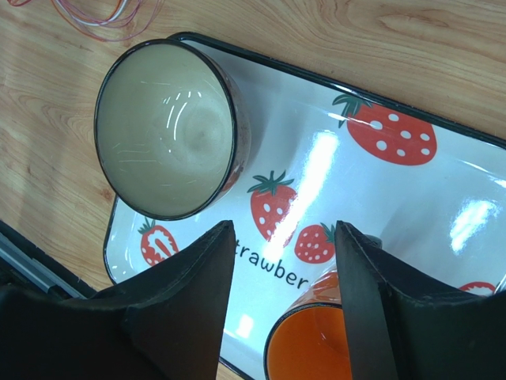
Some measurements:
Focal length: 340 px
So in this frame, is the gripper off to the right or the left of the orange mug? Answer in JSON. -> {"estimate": "left"}
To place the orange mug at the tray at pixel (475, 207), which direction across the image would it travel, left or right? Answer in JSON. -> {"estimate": "right"}
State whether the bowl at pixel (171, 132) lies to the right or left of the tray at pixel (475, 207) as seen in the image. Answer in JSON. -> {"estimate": "left"}
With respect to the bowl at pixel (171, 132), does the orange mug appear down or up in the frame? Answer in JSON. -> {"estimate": "down"}
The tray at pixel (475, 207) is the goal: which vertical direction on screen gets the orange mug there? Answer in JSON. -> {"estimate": "up"}
